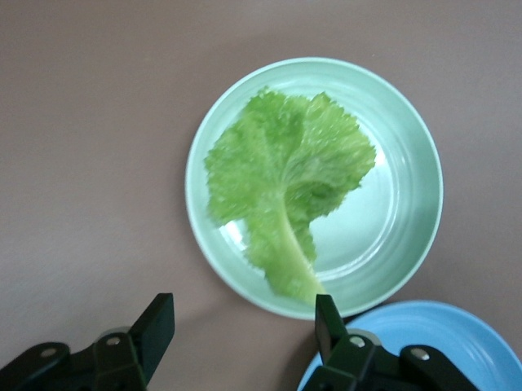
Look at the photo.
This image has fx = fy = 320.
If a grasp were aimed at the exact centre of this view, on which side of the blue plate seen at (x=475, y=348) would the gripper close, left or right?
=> Left
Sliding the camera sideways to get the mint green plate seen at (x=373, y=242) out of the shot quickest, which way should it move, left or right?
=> Left
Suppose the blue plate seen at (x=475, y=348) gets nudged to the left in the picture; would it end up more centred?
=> Yes
